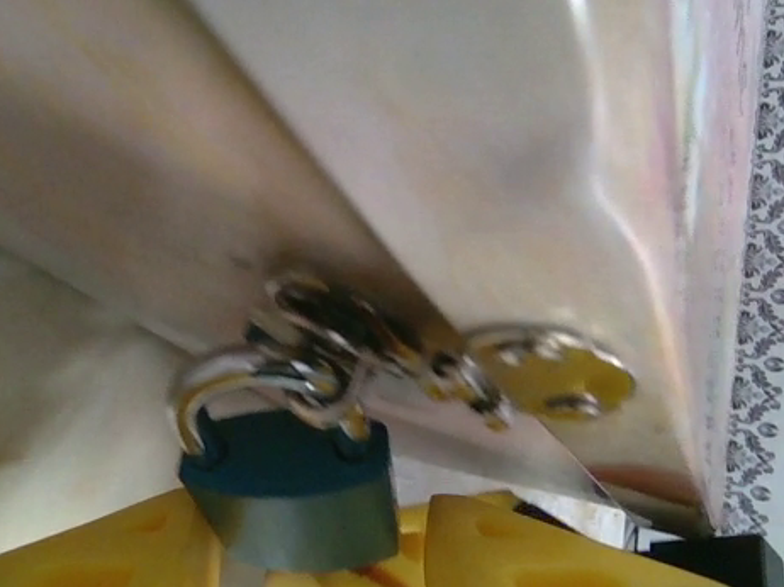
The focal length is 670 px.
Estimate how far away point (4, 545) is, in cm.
10.1
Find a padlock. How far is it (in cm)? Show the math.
Location: (292, 494)
Endpoints: (187, 488), (392, 493)
Apparent size = √((392 - 187)² + (493 - 488)²) = 205 px
Actual size ≈ 2.4 cm
Depth = focal length × actual size / apparent size = 670 × 2.4 / 205 = 7.8 cm
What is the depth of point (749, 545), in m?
0.14
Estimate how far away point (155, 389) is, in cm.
12.4
